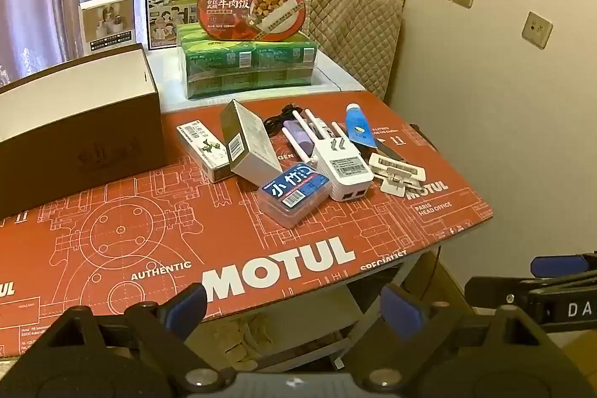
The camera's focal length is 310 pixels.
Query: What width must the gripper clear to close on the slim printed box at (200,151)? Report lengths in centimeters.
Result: 4.7 cm wide.
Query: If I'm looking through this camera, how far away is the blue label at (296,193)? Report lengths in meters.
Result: 0.369 m.
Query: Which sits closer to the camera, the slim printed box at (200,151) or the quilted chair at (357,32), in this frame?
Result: It looks like the slim printed box is nearer.
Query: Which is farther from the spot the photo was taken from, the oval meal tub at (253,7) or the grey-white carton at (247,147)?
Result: That's the oval meal tub.
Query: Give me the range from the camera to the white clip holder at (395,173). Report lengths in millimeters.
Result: Maybe 419 mm.
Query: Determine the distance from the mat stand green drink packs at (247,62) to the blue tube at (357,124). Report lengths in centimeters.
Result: That's roughly 24.2 cm.
